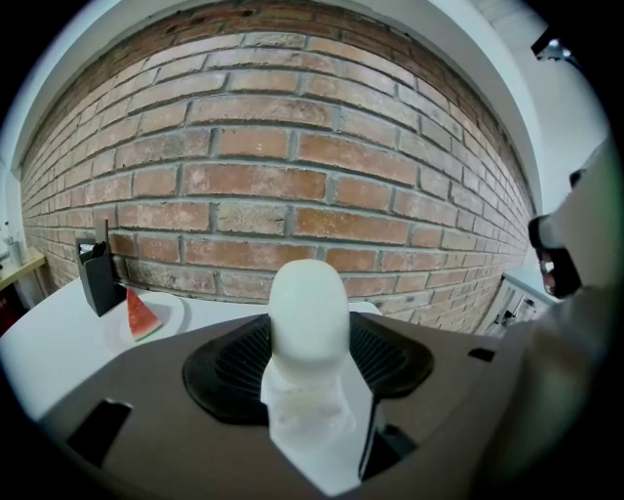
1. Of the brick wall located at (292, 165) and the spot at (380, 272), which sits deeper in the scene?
Of the brick wall located at (292, 165) and the spot at (380, 272), the one sitting further away is the spot at (380, 272).
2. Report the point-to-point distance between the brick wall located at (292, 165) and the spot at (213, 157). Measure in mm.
A straight line from the brick wall located at (292, 165) to the spot at (213, 157) would be 120mm long.
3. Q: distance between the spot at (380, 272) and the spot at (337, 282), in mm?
Between the spot at (380, 272) and the spot at (337, 282), the distance is 226mm.
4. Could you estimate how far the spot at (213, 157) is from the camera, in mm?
In camera coordinates, the spot at (213, 157) has a depth of 174mm.
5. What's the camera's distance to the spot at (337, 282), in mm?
Measured from the camera, the spot at (337, 282) is 100mm away.
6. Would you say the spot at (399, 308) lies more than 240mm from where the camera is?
Yes.
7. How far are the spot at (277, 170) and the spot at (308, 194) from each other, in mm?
The estimated distance from the spot at (308, 194) to the spot at (277, 170) is 59mm.
